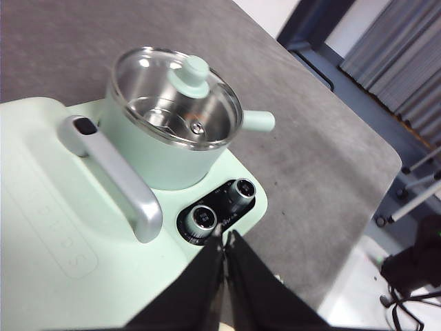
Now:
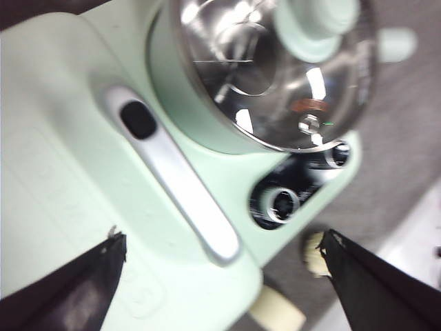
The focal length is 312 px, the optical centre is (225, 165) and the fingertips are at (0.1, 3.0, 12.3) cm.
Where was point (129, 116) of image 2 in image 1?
[79, 123]
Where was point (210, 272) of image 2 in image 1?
[140, 250]
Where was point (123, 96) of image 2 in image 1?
[77, 116]
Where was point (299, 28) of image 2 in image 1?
[184, 83]
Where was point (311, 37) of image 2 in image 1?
[192, 86]
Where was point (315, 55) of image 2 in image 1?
[197, 94]
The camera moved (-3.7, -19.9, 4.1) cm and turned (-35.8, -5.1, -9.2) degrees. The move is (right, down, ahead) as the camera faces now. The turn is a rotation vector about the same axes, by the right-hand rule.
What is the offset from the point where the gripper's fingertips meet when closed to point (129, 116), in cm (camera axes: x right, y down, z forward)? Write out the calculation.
Match in image 1: (79, 123)
Lens distortion: small
With the camera's turn undone = (79, 123) rotated by (35.8, 5.1, 9.2) degrees = (94, -155)
Disparity in y = -155 - 116 = -271 px
Pixels from centre = -155 - 165 = -320 px
Depth = (focal length * move down - pixels from centre * move ahead) / disparity = (312 * (-19.9) - (-320) * 4.1) / (-271) = (-6208.8 - (-1312)) / (-271) = -4896.8 / (-271) = 18.1 cm
Right of the camera = (x - centre x) * depth / focal length = (129 - 225) * 18.1 / 312 = -5.6 cm
Down from the camera = (y - centre y) * depth / focal length = (116 - 165) * 18.1 / 312 = -2.8 cm
From the fingertips = (right, down, depth) - fingertips = (-5.6, -2.8, 18.1) - (0.1, 3.0, 12.3) = (-5.7, -5.8, 5.8) cm
Would the fingertips close on that exact spot? no
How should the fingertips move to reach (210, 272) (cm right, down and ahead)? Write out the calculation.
Match in image 1: (140, 250)
Lens distortion: small
With the camera's turn undone = (140, 250) rotated by (35.8, 5.1, 9.2) degrees = (171, 36)
Disparity in y = 36 - 272 = -236 px
Pixels from centre = 36 - 165 = -129 px
Depth = (focal length * move down - pixels from centre * move ahead) / disparity = (312 * (-19.9) - (-129) * 4.1) / (-236) = (-6208.8 - (-528.9)) / (-236) = -5679.9 / (-236) = 24.1 cm
Right of the camera = (x - centre x) * depth / focal length = (210 - 225) * 24.1 / 312 = -1.2 cm
Down from the camera = (y - centre y) * depth / focal length = (272 - 165) * 24.1 / 312 = 8.3 cm
From the fingertips = (right, down, depth) - fingertips = (-1.2, 8.3, 24.1) - (0.1, 3.0, 12.3) = (-1.3, 5.3, 11.8) cm
Would the fingertips close on that exact spot? no
